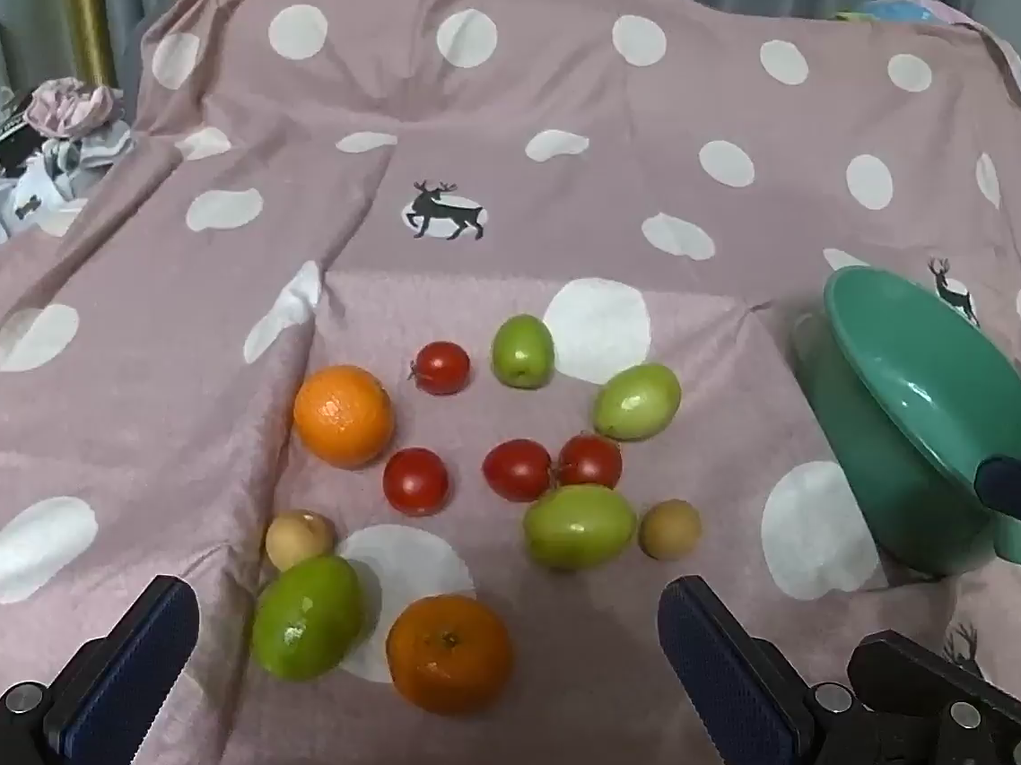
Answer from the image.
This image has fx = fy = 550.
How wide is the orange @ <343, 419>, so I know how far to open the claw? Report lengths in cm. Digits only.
4.6
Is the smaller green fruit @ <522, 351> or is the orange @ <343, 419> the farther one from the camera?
smaller green fruit
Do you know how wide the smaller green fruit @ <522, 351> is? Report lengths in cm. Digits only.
3.3
